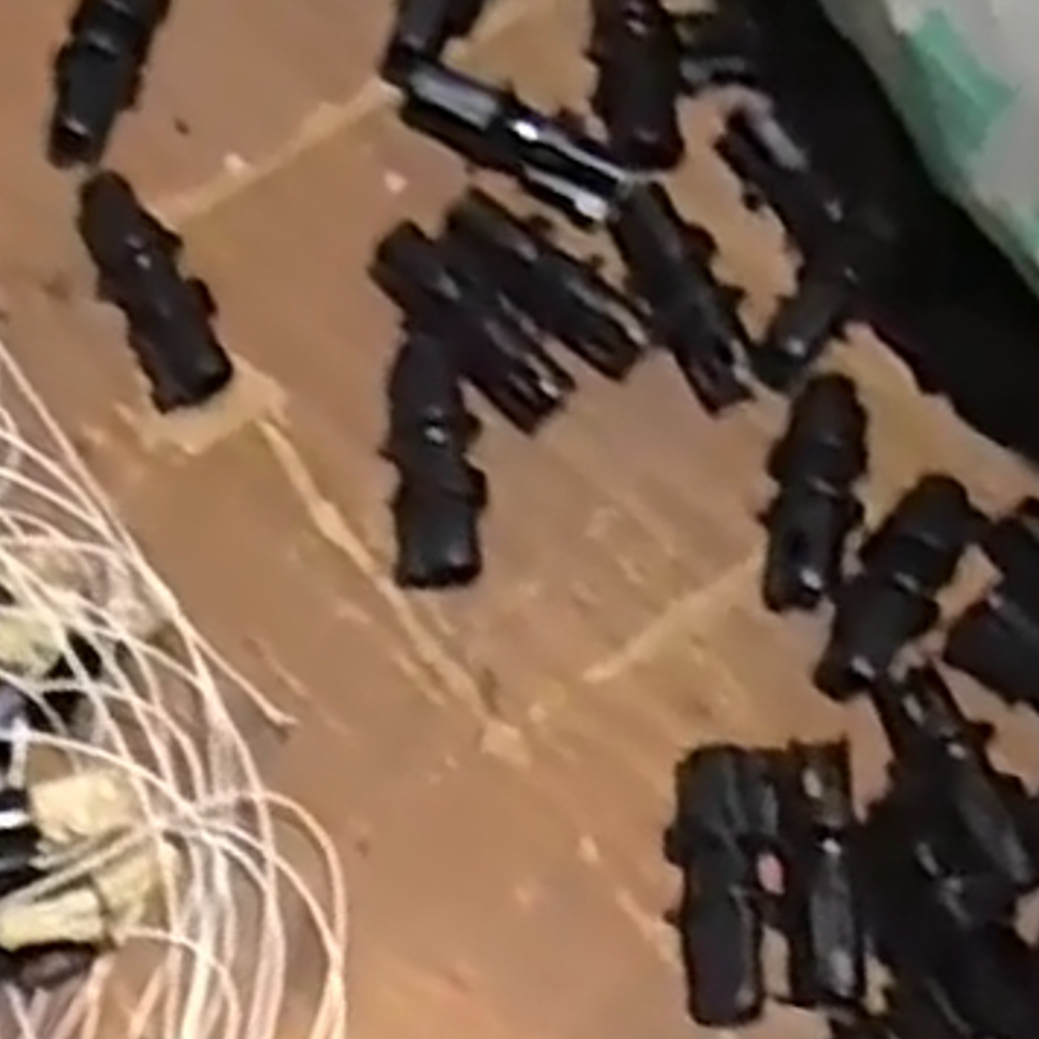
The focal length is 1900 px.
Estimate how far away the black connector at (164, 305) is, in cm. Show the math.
Opposite edges: (93, 171), (208, 403)
Physical size ≈ 6.9 cm
Size in the image = √((208 - 93)² + (403 - 171)²) = 259 px
Depth = focal length · physical size / size in the image = 1900 · 6.9 / 259 = 50.6 cm
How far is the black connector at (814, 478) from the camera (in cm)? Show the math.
Opposite edges: (828, 371), (802, 611)
Physical size ≈ 6.4 cm
Size in the image = √((828 - 802)² + (611 - 371)²) = 241 px
Depth = focal length · physical size / size in the image = 1900 · 6.4 / 241 = 50.5 cm
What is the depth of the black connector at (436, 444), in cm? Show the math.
Opposite edges: (422, 331), (443, 589)
Physical size ≈ 6.8 cm
Size in the image = √((443 - 422)² + (589 - 331)²) = 259 px
Depth = focal length · physical size / size in the image = 1900 · 6.8 / 259 = 49.9 cm
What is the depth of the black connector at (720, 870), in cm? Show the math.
Opposite edges: (720, 744), (720, 1029)
Physical size ≈ 6.9 cm
Size in the image = 1029 - 744 = 285 px
Depth = focal length · physical size / size in the image = 1900 · 6.9 / 285 = 46.0 cm
